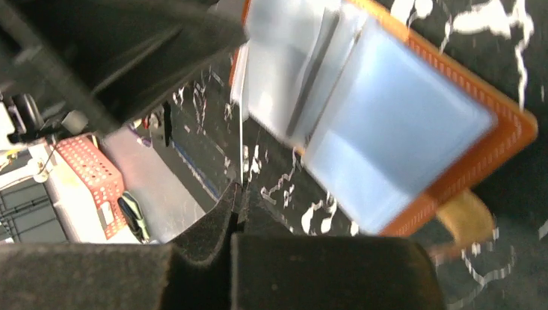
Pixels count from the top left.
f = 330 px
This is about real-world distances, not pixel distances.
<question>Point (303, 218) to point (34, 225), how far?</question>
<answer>275.8 centimeters</answer>
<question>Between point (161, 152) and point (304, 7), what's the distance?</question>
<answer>34.8 centimeters</answer>
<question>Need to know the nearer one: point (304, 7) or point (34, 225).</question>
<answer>point (304, 7)</answer>
